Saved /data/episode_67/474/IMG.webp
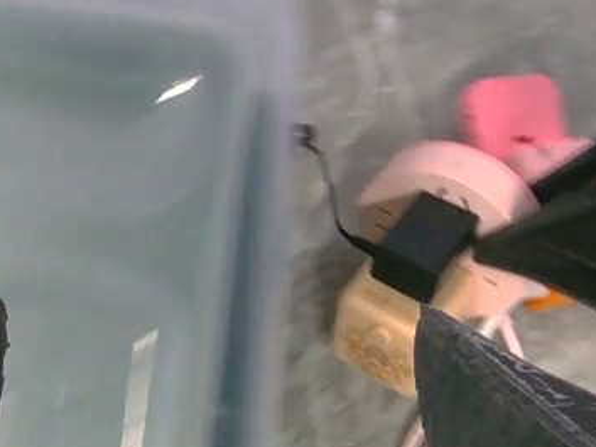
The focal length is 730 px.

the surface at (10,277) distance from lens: 22 cm
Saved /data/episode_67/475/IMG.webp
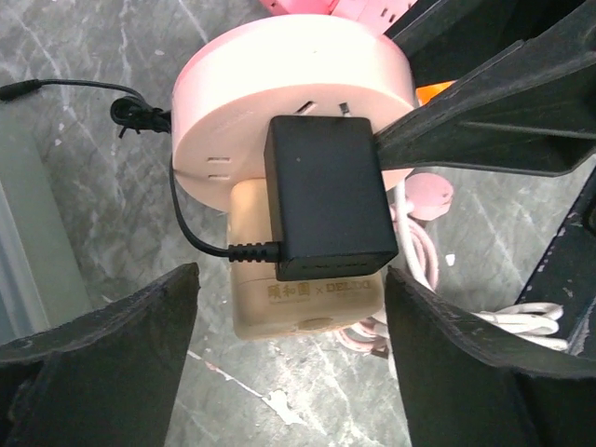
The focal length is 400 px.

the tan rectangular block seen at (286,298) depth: 14 cm
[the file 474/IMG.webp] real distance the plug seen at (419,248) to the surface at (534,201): 7 cm
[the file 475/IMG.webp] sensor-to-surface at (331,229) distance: 12 cm
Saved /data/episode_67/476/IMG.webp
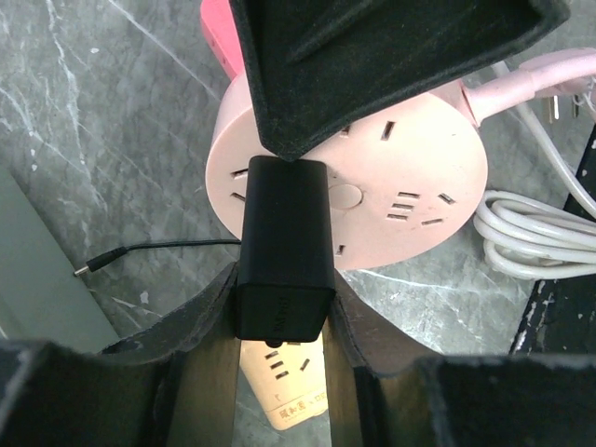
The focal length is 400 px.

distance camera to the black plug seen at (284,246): 11 cm
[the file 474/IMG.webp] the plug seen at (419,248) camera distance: 36 cm
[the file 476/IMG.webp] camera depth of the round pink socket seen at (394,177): 13 cm
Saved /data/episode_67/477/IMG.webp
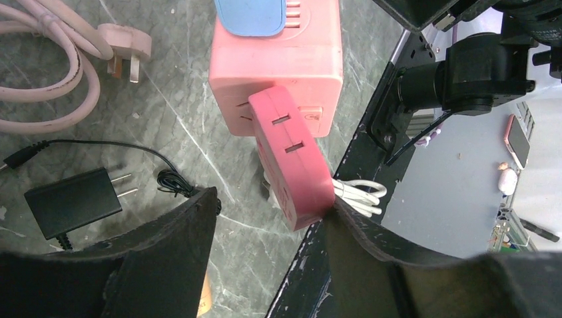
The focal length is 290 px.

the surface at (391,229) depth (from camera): 43 cm
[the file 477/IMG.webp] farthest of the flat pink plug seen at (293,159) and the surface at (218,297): The surface at (218,297)
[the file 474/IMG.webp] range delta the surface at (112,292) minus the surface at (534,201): -16 cm
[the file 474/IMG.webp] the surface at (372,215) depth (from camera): 42 cm
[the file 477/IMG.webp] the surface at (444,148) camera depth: 51 cm
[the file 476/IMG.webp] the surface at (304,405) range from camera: 22 cm
